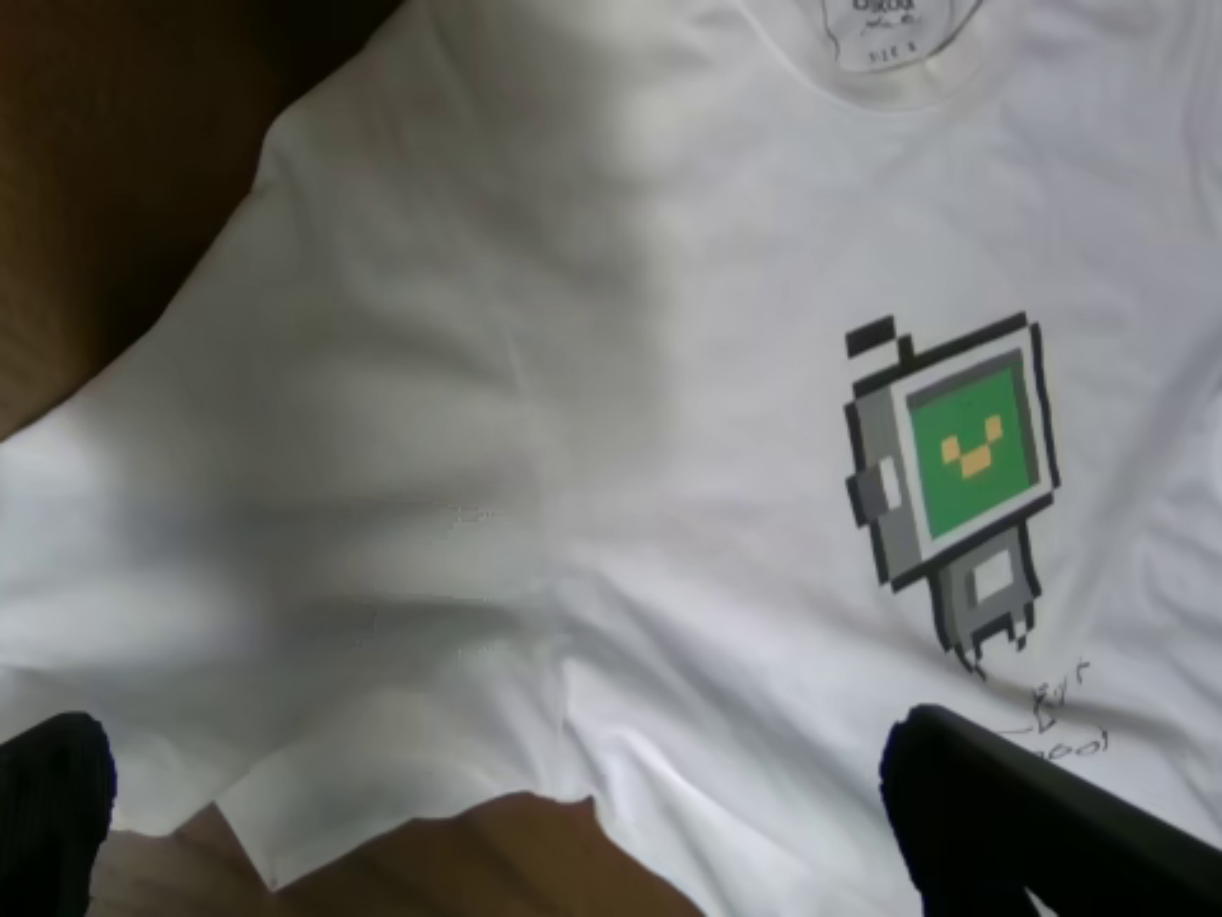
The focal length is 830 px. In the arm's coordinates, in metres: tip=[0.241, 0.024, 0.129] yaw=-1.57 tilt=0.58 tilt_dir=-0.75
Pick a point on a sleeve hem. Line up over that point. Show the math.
Sleeve hem: at (316, 816)
Where the gripper would land: (285, 560)
Error right in the image ≈ 0.008 m
Error up in the image ≈ -0.073 m
Image right, in the arm's axes = (cos(yaw), sin(yaw)) = (cos(-1.57), sin(-1.57)) = (0.001, -1.000)
Image up, in the arm's axes = (-sin(yaw), cos(yaw)) = (1.000, 0.001)
Move = error right * image right + error up * image up = 0.008 * (0.001, -1.000) + (-0.073) * (1.000, 0.001) = (-0.073, -0.008) m
New position = tip + move = (0.241, 0.024) + (-0.073, -0.008) = (0.168, 0.016) m
Distance to move = sqrt((-0.073)^2 + (-0.008)^2) = 0.073 m
Lined up before moving (within 0.02 m)? 0.073 >= 0.02, so no
